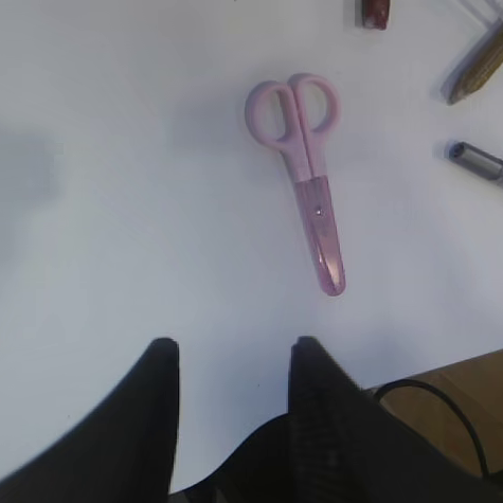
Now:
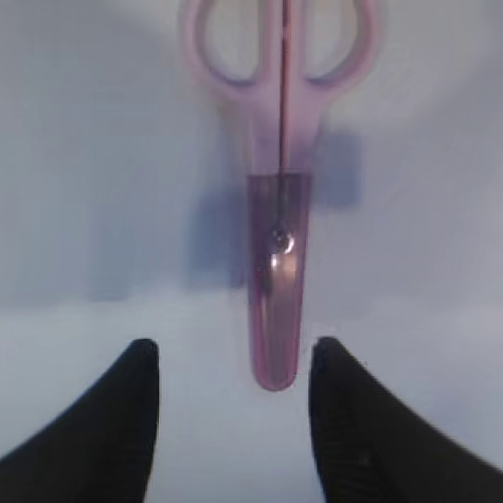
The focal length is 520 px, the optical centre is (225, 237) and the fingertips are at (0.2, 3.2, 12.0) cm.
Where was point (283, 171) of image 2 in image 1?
[313, 176]
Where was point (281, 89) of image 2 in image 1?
[303, 137]
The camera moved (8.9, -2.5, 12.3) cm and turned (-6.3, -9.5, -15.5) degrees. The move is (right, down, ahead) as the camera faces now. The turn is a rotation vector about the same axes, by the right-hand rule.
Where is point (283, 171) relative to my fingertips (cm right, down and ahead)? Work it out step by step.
Same point in image 1: (313, 176)
Lens distortion: small
Corrected for the turn = (313, 176) rotated by (6.3, 9.5, 15.5) degrees = (429, 153)
Disparity in x = 429 - 283 = 146 px
Pixels from centre = 429 - 225 = 204 px
Depth = (focal length · move right - pixels from centre · move ahead) / disparity = (520 · 8.9 - 204 · 12.3) / 146 = (4628 - 2509.2) / 146 = 2118.8 / 146 = 14.5 cm
Right of the camera = (x - centre x) · depth / focal length = (283 - 225) · 14.5 / 520 = 1.6 cm
Down from the camera = (y - centre y) · depth / focal length = (171 - 237) · 14.5 / 520 = -1.8 cm
From the fingertips = (right, down, depth) - fingertips = (1.6, -1.8, 14.5) - (0.2, 3.2, 12.0) = (1.4, -5.0, 2.5) cm
Would closing now pinch that exact spot? no
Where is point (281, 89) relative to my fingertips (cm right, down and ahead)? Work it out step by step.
Same point in image 1: (303, 137)
Lens distortion: small
Corrected for the turn = (303, 137) rotated by (6.3, 9.5, 15.5) degrees = (431, 110)
Disparity in x = 431 - 281 = 150 px
Pixels from centre = 431 - 225 = 206 px
Depth = (focal length · move right - pixels from centre · move ahead) / disparity = (520 · 8.9 - 206 · 12.3) / 150 = (4628 - 2533.8) / 150 = 2094.2 / 150 = 14.0 cm
Right of the camera = (x - centre x) · depth / focal length = (281 - 225) · 14.0 / 520 = 1.5 cm
Down from the camera = (y - centre y) · depth / focal length = (89 - 237) · 14.0 / 520 = -4.0 cm
From the fingertips = (right, down, depth) - fingertips = (1.5, -4.0, 14.0) - (0.2, 3.2, 12.0) = (1.3, -7.2, 2.0) cm
Would closing now pinch that exact spot? no
